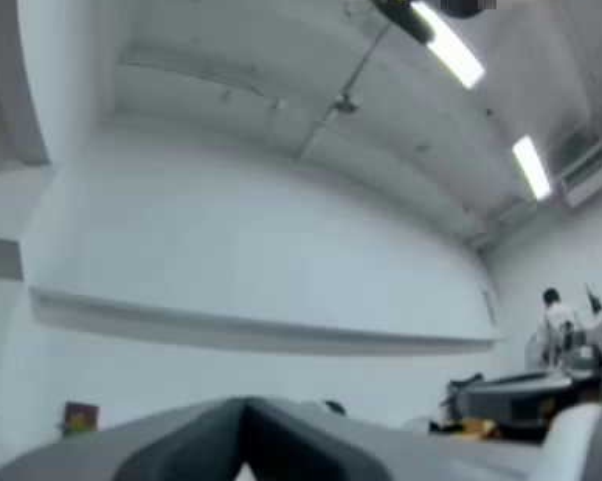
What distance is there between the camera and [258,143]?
2074 millimetres

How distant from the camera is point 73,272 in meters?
0.74

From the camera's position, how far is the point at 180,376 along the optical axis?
35.26 inches

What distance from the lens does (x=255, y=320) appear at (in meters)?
1.15

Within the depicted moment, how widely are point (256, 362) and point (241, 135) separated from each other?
6.018 feet

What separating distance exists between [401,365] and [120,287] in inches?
79.50

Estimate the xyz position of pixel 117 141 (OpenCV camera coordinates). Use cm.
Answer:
(-123.8, -76.9, 130.6)

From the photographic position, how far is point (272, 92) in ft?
6.00

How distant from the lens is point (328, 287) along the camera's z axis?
1.51 metres

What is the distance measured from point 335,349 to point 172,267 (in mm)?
1144

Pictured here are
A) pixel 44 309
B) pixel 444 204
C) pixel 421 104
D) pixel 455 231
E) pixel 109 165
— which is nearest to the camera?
pixel 44 309

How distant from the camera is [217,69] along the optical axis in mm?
1596

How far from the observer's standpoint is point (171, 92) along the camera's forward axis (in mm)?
1549

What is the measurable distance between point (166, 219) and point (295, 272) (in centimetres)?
82.4

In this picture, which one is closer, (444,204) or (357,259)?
(357,259)

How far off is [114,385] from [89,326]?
32.2 centimetres

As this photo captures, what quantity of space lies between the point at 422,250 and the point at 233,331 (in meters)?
2.27

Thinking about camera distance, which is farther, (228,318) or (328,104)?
(328,104)

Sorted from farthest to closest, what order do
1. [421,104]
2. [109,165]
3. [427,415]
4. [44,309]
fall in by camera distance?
1. [421,104]
2. [427,415]
3. [109,165]
4. [44,309]

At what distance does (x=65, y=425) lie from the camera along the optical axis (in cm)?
45.2

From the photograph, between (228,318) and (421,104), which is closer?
(228,318)

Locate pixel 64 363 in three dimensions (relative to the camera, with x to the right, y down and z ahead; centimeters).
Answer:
(-105.5, 53.6, 61.3)

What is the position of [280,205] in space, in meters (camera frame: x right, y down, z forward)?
(-0.147, -0.256, 1.721)
